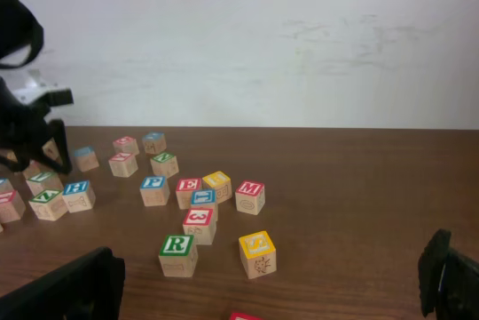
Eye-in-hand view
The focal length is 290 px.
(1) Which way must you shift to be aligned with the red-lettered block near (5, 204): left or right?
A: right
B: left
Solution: B
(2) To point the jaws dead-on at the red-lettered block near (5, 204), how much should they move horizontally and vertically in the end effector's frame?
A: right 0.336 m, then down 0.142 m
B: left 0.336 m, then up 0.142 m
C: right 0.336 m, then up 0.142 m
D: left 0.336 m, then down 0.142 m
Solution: D
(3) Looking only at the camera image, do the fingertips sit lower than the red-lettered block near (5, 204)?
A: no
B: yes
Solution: B
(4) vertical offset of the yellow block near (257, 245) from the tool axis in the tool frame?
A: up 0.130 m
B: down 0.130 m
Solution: B
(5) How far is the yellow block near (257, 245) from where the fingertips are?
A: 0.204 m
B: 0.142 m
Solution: A
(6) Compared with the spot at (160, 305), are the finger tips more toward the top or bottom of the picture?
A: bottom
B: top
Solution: B
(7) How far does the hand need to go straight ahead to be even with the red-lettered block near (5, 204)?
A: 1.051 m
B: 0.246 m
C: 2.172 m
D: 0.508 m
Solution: B
